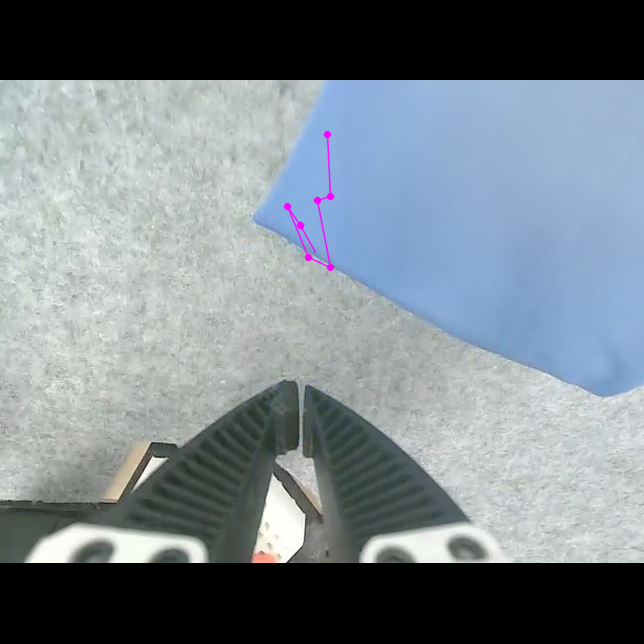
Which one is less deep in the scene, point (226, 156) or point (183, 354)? Point (226, 156)
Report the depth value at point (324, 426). 11.5 cm
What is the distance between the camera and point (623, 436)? 24.2 cm
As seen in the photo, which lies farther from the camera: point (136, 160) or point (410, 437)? Point (410, 437)
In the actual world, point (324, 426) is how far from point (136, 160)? 14.0 cm
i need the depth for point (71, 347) 22.7 cm
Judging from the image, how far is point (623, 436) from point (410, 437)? 11.3 cm
